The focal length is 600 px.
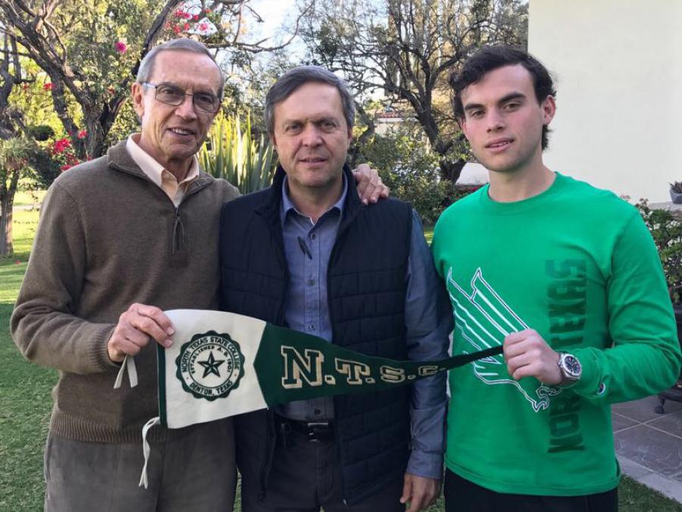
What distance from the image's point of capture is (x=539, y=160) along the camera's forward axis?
210cm

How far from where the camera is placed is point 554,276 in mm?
1922

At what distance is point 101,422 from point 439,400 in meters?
1.25

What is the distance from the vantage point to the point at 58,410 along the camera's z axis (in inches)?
88.2

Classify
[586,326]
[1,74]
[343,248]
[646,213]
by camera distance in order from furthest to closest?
[1,74]
[646,213]
[343,248]
[586,326]

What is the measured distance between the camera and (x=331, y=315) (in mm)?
2240

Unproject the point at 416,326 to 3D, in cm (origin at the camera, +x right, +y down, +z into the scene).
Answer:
(29, 27, 233)

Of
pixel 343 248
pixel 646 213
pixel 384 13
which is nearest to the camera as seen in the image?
pixel 343 248

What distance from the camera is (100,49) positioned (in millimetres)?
10805

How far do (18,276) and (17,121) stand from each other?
744 centimetres

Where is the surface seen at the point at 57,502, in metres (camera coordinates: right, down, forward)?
(-1.04, 0.90, 2.21)

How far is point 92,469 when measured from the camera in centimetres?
218

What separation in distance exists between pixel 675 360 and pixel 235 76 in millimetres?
17989

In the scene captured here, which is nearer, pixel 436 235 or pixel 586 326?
pixel 586 326

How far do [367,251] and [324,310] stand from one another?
277 millimetres

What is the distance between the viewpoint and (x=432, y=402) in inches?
91.7

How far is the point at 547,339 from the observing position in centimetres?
193

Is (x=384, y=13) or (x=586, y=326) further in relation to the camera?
(x=384, y=13)

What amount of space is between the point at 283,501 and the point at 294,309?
28.8 inches

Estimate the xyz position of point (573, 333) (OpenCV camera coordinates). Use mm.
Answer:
(741, 248, 1929)

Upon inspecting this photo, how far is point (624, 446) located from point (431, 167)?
281 inches

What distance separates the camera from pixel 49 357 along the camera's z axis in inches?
81.7

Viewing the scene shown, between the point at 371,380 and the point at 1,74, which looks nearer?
the point at 371,380
